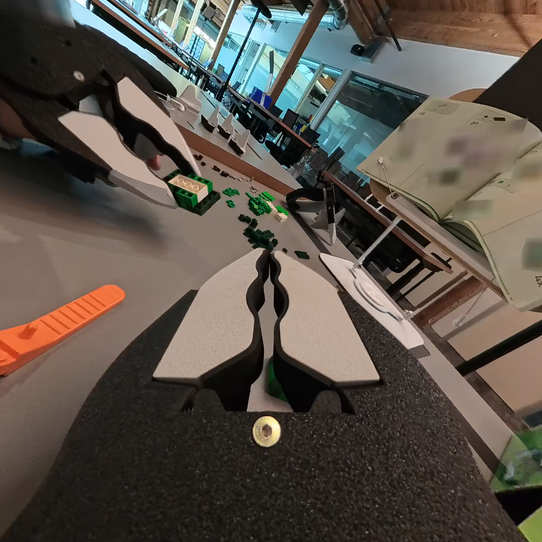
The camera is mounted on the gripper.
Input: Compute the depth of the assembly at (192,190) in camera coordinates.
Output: 211 mm
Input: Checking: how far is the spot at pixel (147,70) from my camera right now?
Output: 499 mm
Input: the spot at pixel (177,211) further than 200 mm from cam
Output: Yes
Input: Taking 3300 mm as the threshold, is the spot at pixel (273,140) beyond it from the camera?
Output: Yes
